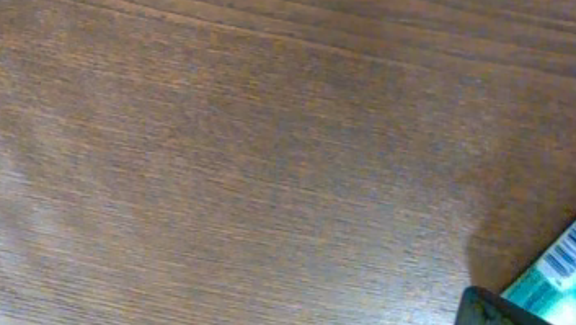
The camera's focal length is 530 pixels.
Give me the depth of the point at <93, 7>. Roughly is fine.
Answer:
18 cm
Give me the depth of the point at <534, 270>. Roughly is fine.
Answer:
21 cm
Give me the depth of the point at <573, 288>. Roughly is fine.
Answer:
20 cm
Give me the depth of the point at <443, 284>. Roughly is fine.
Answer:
22 cm
